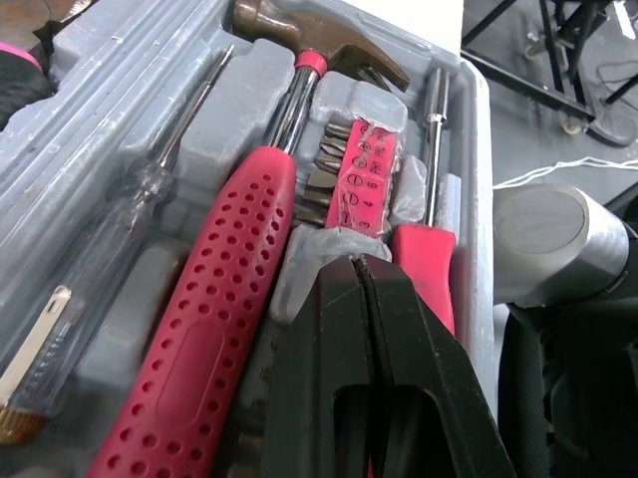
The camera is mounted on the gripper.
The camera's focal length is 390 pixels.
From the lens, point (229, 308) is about 94 millimeters away.
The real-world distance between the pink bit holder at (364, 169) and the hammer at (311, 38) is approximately 66 millimeters.
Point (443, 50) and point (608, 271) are 174 millimeters apart.
